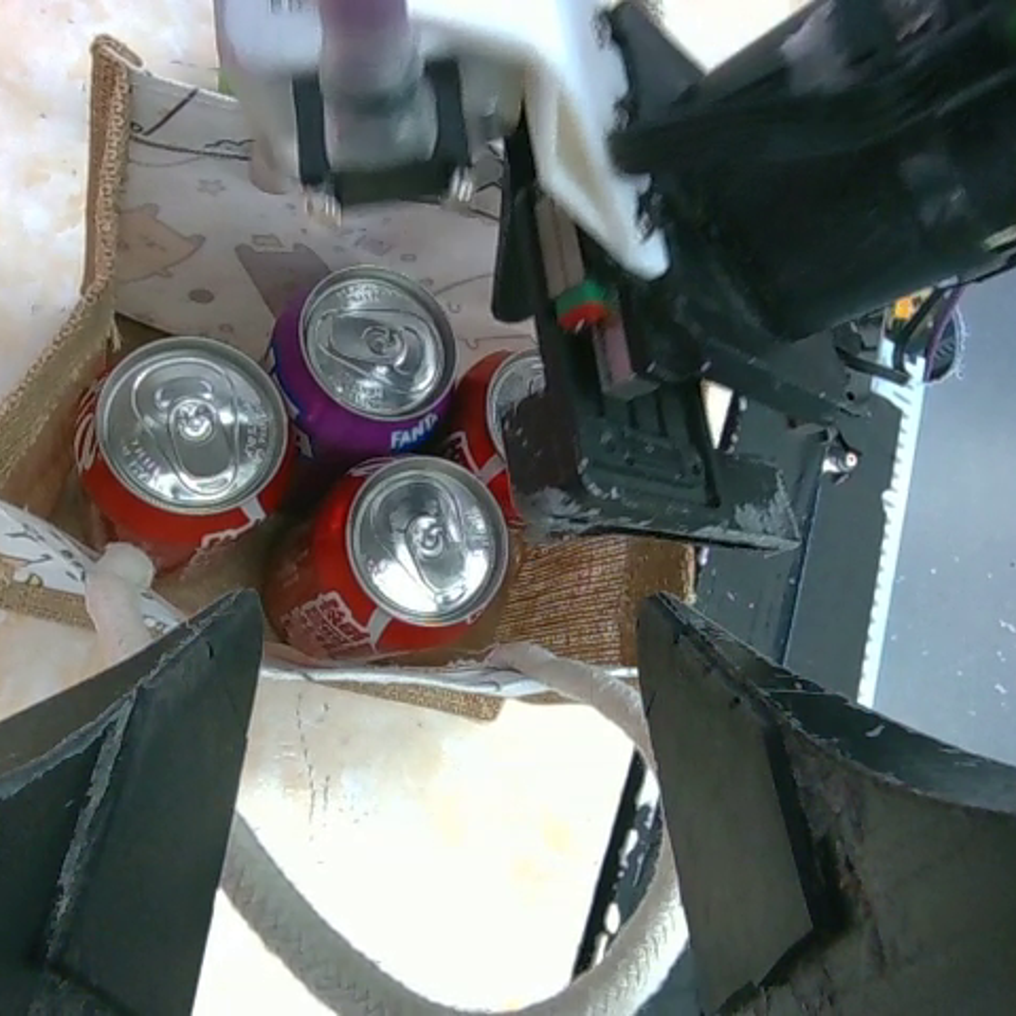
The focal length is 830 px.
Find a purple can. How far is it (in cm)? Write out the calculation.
Pixel: (360, 348)
Edge pixels: (332, 273), (399, 452)
Size in pixels = sqrt((399 - 332)^2 + (452 - 273)^2) = 191 px
Real size ≈ 6.1 cm
Distance = focal length * real size / size in pixels = 830 * 6.1 / 191 = 26.5 cm
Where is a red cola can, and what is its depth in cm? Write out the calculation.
Pixel: (398, 561)
Edge pixels: (320, 504), (462, 635)
Size in pixels = sqrt((462 - 320)^2 + (635 - 504)^2) = 193 px
Real size ≈ 6.0 cm
Distance = focal length * real size / size in pixels = 830 * 6.0 / 193 = 25.8 cm
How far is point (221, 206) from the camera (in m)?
0.267
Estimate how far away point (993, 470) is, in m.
0.539
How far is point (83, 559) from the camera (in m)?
0.194
